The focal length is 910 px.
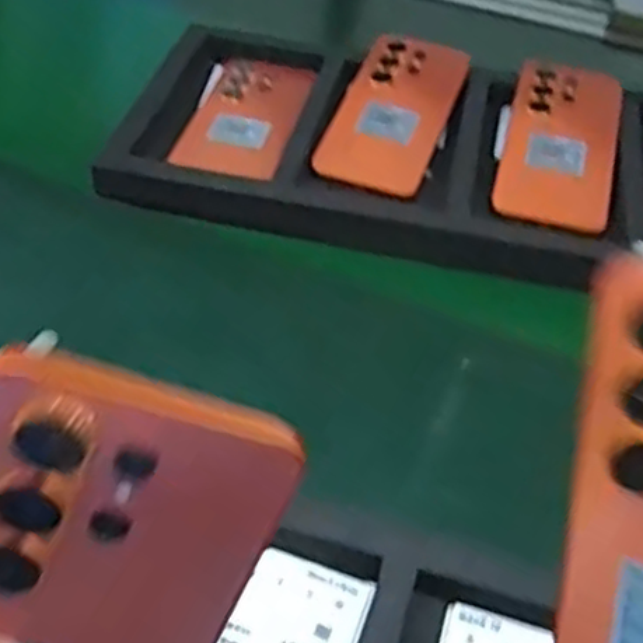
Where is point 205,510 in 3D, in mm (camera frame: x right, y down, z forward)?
(-28, 45, 218)

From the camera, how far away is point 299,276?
52.4 centimetres

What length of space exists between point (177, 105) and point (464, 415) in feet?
1.112

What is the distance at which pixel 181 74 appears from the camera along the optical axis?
698 millimetres

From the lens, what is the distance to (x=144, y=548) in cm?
22.1

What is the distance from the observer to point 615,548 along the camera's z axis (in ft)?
0.871

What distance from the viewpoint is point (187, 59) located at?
711mm

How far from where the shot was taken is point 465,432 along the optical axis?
1.571 feet

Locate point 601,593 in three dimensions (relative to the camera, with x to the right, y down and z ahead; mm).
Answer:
(82, 80, 269)

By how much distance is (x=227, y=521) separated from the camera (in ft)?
0.723

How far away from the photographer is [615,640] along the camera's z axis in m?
0.272

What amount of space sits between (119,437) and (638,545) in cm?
15.2

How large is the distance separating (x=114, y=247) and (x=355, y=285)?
0.152 metres

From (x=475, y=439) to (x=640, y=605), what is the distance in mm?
213

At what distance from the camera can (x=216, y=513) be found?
0.219 meters

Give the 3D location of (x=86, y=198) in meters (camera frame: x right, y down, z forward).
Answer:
(-0.153, -0.080, 0.586)
